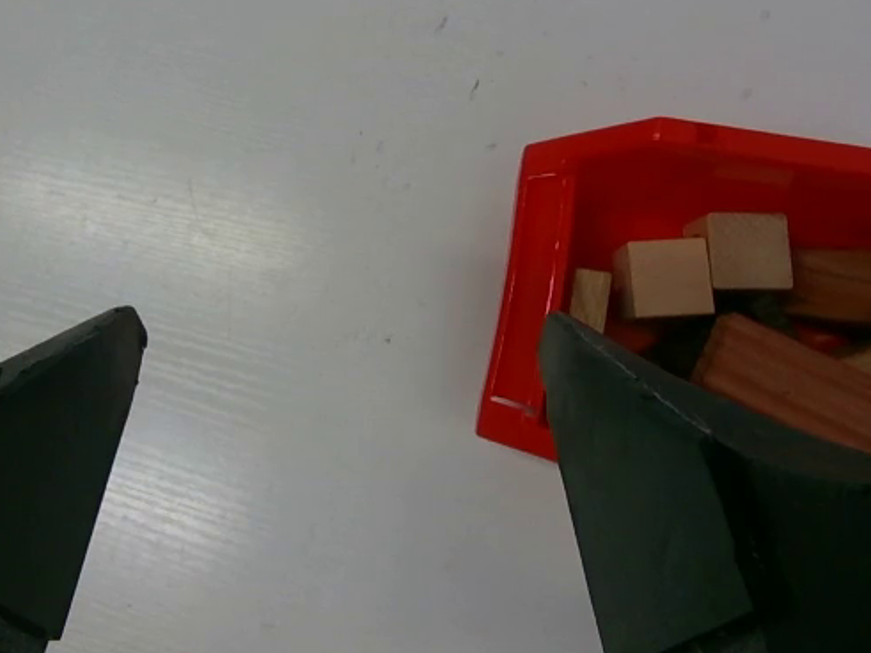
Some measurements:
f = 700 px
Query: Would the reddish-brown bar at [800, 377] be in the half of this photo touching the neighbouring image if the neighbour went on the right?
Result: Yes.
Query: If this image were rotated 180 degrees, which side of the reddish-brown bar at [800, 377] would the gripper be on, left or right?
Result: Right.
